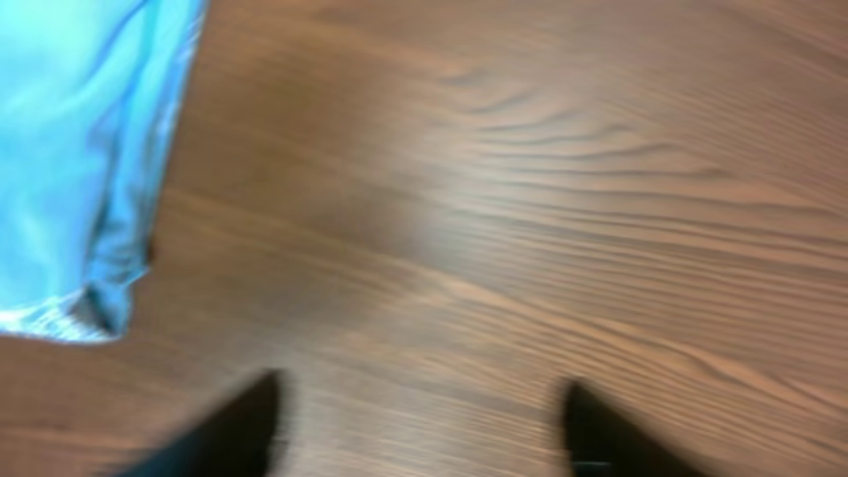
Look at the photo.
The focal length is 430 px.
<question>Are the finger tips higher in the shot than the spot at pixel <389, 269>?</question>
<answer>No.</answer>
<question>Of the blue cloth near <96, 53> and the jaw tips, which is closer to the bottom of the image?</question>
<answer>The jaw tips.</answer>
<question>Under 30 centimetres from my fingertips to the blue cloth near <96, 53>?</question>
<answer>Yes.</answer>
